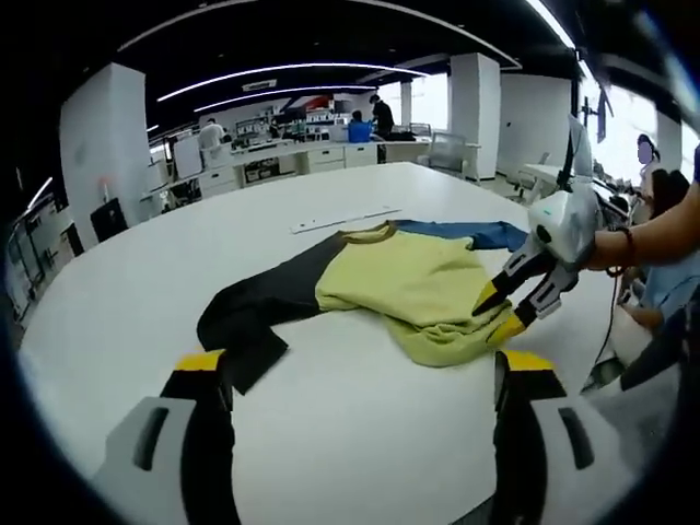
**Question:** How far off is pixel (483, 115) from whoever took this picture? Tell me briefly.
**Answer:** From where the picture was taken, pixel (483, 115) is about 3293 millimeters away.

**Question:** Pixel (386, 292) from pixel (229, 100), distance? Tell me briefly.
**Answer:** Measured point to point, pixel (386, 292) and pixel (229, 100) are 7085 millimeters apart.

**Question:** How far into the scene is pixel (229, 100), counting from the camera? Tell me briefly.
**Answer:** Along the camera's viewing axis, pixel (229, 100) is 4491 millimeters out.

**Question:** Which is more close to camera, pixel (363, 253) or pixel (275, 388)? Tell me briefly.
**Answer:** Between pixel (363, 253) and pixel (275, 388), the lens is nearest to pixel (275, 388).

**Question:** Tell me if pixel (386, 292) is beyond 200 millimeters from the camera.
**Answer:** yes

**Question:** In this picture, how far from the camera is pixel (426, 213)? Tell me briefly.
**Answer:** In this image, the depth of pixel (426, 213) is roughly 584 millimeters.

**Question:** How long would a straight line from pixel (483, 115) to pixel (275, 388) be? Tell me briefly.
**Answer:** The actual distance between pixel (483, 115) and pixel (275, 388) is close to 4839 millimeters.

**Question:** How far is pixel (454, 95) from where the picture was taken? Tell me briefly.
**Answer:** The z-distance from the camera to pixel (454, 95) is 3543 millimeters.

